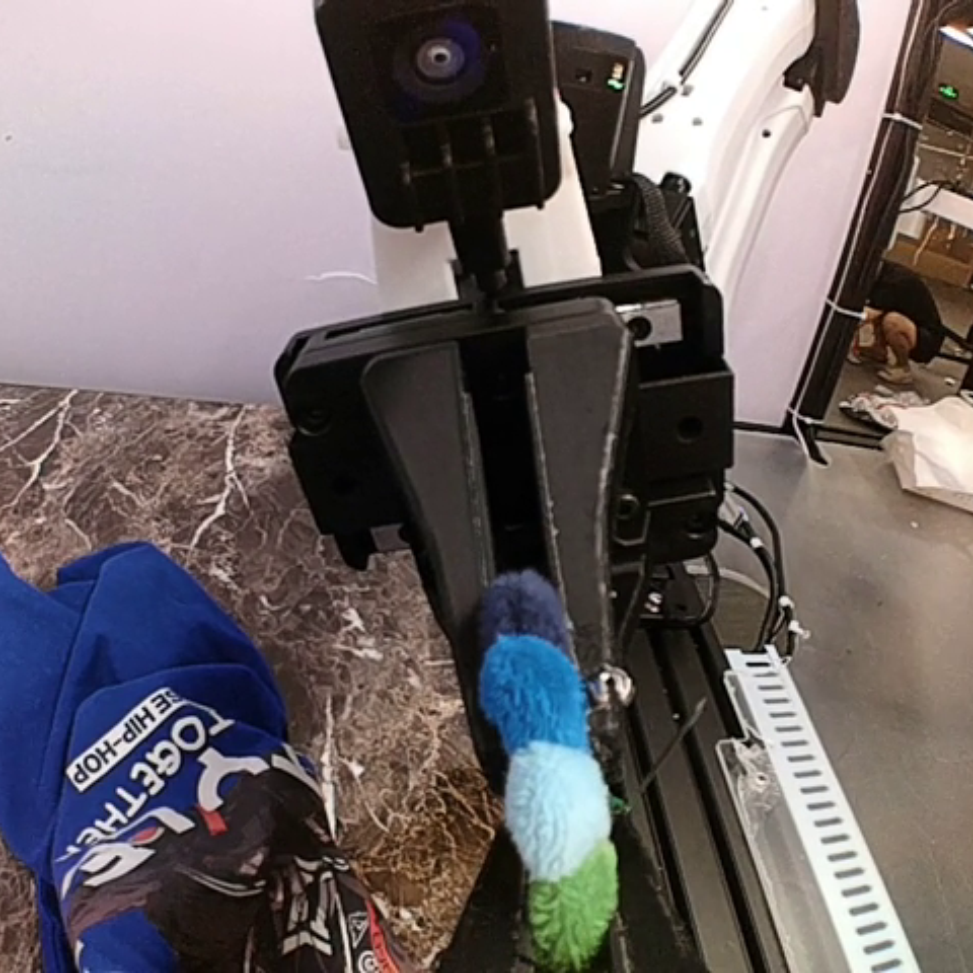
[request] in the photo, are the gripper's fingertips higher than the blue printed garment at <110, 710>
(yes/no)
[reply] no
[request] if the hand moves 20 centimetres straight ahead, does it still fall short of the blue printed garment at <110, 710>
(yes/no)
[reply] no
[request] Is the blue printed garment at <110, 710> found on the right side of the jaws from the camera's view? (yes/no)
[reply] no
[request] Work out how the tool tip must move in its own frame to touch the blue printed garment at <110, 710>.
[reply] 17.3 centimetres to the left / 9.1 centimetres down / 11.2 centimetres forward
